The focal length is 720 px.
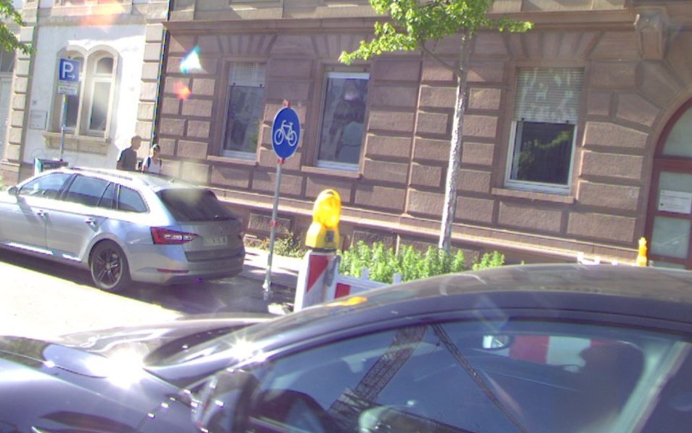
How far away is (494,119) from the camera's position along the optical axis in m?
11.8

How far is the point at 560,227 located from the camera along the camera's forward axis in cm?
1132

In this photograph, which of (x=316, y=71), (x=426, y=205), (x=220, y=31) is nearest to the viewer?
(x=426, y=205)

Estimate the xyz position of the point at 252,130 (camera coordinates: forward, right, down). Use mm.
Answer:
(14532, -1928, -1692)

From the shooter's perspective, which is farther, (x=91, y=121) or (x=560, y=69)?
(x=91, y=121)

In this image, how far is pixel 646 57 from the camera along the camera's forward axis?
35.5ft

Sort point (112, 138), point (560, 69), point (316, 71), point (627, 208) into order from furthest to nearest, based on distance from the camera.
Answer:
point (112, 138)
point (316, 71)
point (560, 69)
point (627, 208)

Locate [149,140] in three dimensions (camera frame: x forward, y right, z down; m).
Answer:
(15.49, -4.37, -1.62)

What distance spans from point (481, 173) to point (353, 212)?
245 centimetres

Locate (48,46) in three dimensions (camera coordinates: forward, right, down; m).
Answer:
(17.37, -7.55, -4.16)

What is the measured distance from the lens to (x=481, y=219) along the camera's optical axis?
11.9m

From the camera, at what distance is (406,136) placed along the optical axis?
499 inches

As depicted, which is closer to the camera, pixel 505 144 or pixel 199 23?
pixel 505 144

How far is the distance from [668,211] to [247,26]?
8149 millimetres

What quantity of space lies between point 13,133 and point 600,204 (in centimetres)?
1417

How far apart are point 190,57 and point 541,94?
7.32 m

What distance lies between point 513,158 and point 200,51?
6.87 metres

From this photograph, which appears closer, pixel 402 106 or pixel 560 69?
pixel 560 69

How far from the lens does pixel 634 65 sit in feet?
35.7

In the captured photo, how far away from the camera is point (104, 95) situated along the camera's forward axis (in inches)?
658

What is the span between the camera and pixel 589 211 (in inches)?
439

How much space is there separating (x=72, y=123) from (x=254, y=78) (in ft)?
18.5

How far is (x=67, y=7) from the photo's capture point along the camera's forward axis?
17.0 metres
